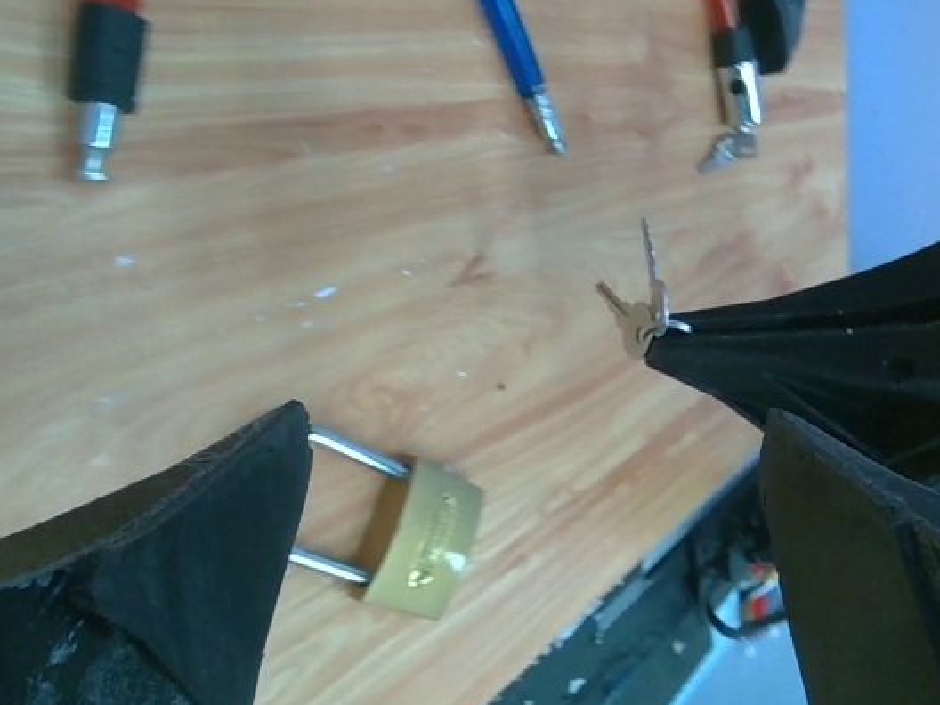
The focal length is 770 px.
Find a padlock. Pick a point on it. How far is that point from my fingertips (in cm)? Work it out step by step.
Where the fingertips would meet: at (533, 421), depth ≈ 14.9 cm
Padlock: at (419, 536), depth ≈ 29.8 cm
Ahead = object depth - fingertip depth = 29.8 - 14.9 = 14.9 cm
Right of the fingertips ≈ -4.6 cm
Down from the fingertips ≈ 6.2 cm
Distance = √(ahead² + right² + down²) = √(14.9² + (-4.6)² + 6.2²) = 16.8 cm
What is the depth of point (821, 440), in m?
0.121
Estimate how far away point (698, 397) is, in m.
0.507
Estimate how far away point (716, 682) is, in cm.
55.8
